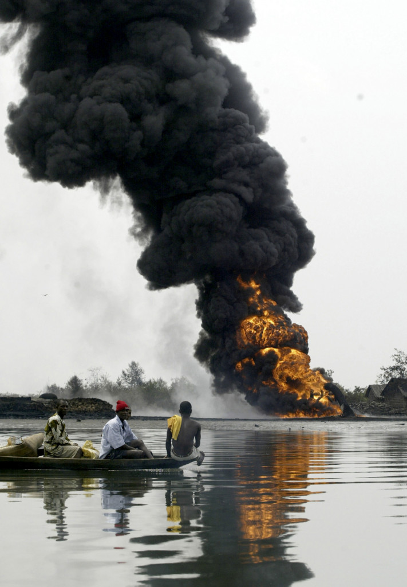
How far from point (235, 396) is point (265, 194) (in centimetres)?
1657

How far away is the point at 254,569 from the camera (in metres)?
6.18

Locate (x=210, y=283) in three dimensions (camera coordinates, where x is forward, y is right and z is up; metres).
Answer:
(57.88, 0.55, 0.81)

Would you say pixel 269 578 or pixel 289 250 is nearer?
pixel 269 578

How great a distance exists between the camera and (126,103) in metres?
53.4

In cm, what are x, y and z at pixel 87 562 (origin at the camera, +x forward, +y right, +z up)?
(632, -102, -236)

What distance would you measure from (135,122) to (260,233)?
41.5ft

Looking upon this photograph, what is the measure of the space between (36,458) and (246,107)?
5163 cm

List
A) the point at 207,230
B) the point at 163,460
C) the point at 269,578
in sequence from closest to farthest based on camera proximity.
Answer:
1. the point at 269,578
2. the point at 163,460
3. the point at 207,230

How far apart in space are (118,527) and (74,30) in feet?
182

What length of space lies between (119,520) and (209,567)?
252 cm

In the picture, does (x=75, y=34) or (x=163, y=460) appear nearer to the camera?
(x=163, y=460)

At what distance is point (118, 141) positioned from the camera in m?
52.6

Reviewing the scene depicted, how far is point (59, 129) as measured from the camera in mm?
53969

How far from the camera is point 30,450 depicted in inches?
584

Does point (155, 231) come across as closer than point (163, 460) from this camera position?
No

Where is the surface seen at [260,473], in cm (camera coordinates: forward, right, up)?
(1412, 112, -354)

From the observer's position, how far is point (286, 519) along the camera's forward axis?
8609 millimetres

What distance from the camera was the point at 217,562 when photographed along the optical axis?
21.1 ft

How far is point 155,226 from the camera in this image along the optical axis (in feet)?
196

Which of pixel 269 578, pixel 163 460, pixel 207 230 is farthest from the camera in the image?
pixel 207 230

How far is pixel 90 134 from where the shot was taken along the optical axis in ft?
174

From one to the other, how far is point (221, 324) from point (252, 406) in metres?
6.73
